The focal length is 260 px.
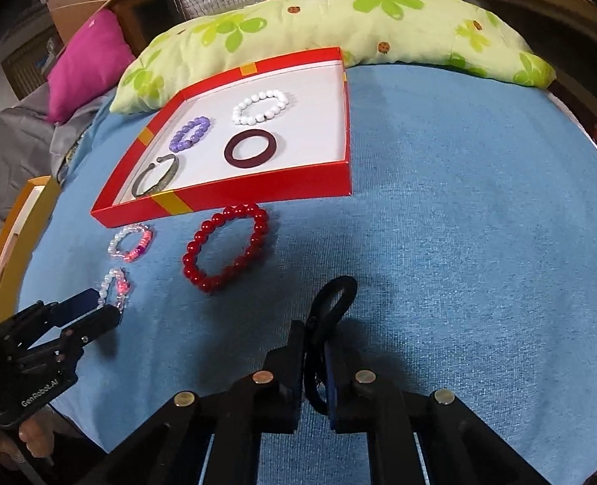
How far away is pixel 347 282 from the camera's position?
0.114 meters

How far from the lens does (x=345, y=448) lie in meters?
0.090

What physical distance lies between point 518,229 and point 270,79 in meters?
0.342

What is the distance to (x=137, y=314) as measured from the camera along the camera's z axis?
0.159 metres

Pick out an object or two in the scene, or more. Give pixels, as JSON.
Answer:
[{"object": "black band", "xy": [334, 297]}]

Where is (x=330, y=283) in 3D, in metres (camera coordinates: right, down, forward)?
(0.015, 0.019, 0.120)

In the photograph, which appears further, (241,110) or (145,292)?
(241,110)

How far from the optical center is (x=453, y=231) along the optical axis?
13.6 centimetres

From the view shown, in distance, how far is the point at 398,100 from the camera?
0.745ft

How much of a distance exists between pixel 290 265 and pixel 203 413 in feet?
0.322

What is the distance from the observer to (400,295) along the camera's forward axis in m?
0.124

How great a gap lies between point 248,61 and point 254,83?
52 mm

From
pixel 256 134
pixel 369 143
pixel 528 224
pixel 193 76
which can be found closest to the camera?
pixel 528 224

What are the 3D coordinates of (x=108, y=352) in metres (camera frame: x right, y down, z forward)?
(-0.156, 0.084, 0.149)

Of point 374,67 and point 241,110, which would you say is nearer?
point 241,110

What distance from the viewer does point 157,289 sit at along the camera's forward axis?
165mm

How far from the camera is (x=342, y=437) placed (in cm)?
9.4

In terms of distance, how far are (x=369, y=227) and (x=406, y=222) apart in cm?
2.4
